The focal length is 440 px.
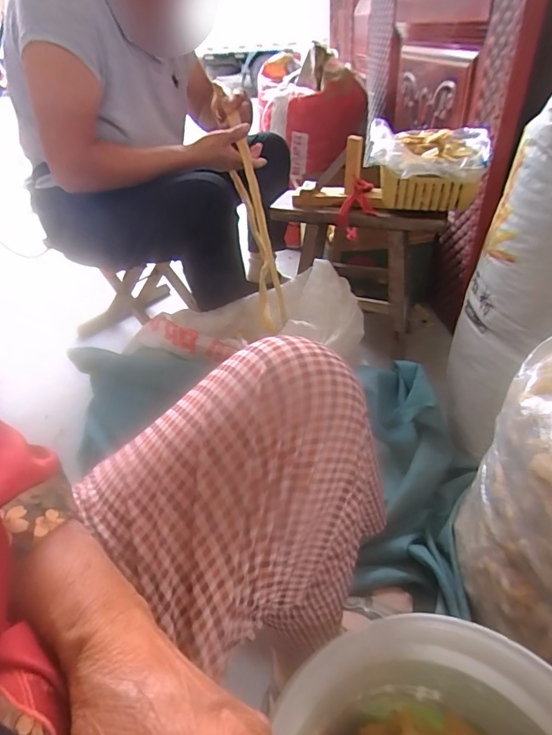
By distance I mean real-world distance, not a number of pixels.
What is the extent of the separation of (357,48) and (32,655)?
6.797ft

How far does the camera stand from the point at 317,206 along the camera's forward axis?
2.921ft

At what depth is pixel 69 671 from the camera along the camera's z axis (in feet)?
0.632

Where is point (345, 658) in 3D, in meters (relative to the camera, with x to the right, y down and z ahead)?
(0.058, 0.242, 0.364)

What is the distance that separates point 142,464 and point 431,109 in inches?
46.27

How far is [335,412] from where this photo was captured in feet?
0.966

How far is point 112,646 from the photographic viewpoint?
196 mm

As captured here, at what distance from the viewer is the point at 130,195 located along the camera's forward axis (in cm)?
81.5

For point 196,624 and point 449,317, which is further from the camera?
point 449,317

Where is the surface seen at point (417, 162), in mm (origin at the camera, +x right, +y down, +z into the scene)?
(229, -332, 711)

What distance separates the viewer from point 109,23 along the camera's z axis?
2.383 ft

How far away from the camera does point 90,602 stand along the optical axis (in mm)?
208

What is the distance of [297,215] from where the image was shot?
2.885 ft

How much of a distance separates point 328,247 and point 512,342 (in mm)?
589

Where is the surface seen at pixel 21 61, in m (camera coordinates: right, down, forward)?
(-0.415, -0.500, 0.716)

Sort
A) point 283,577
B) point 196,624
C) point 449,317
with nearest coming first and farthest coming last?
point 196,624 → point 283,577 → point 449,317

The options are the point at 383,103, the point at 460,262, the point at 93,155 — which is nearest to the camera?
the point at 93,155

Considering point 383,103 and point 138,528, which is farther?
point 383,103

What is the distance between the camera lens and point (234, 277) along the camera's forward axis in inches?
36.22

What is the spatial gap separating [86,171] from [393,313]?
0.646 meters

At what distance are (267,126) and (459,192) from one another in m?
0.848

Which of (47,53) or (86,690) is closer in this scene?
(86,690)

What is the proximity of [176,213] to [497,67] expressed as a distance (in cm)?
64.1
